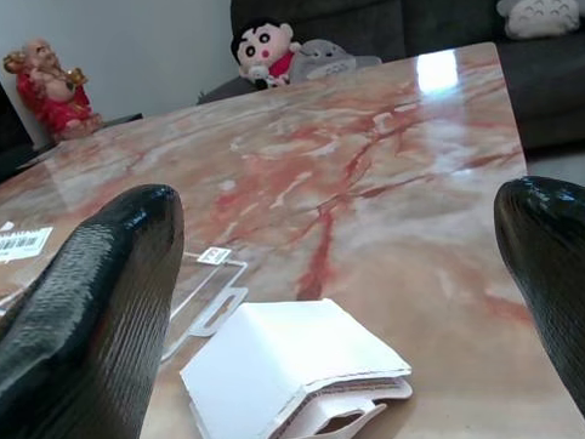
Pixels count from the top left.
more remote of point (314,345) and point (280,228) ... point (280,228)
point (209,137) depth from viewpoint (centimeters) ... 78.2
proximity winner point (415,110) vs point (362,183) ... point (362,183)
Euclidean distance point (362,183) to point (280,228) (centimeters) ... 9.2
